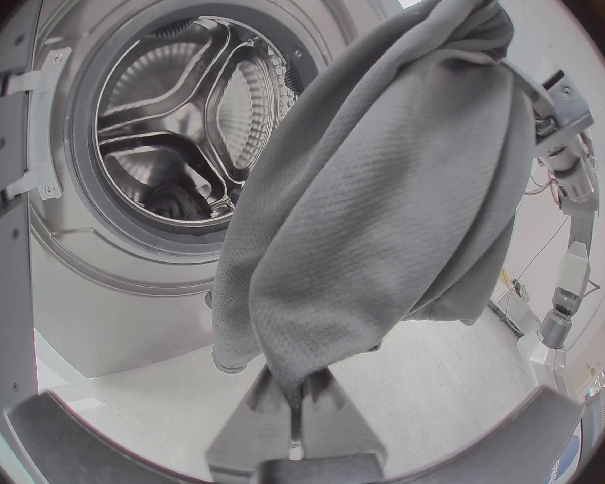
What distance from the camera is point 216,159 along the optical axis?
0.42 m

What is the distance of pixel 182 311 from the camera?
24.8 centimetres

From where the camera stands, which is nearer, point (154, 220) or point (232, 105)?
point (154, 220)

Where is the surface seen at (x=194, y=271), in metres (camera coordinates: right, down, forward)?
(-0.152, 0.040, 0.228)

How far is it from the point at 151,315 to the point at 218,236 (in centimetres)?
16.4

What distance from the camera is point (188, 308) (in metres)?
0.25

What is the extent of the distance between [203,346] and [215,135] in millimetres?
509

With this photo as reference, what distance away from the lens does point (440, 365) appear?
2.020 feet

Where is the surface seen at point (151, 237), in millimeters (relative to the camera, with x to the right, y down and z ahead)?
(-182, -7, 177)

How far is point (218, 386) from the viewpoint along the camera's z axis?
31.6cm

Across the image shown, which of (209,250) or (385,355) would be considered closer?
(209,250)

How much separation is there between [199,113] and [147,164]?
0.531ft

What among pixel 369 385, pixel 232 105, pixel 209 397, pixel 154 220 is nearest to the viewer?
pixel 154 220

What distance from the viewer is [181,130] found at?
31.1cm

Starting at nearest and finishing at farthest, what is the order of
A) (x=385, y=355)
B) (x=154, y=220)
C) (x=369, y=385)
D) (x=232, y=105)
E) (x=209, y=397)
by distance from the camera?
(x=154, y=220)
(x=209, y=397)
(x=232, y=105)
(x=369, y=385)
(x=385, y=355)

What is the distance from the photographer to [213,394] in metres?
0.30

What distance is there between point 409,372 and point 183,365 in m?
0.75

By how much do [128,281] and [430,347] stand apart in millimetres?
1116

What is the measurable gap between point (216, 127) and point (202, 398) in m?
0.62

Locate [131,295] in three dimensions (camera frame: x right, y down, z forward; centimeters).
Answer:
(-21.9, 6.7, 17.1)

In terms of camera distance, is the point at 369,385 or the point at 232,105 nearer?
the point at 232,105

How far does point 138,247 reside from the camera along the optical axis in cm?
15.6

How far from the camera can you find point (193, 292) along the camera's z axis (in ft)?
0.81
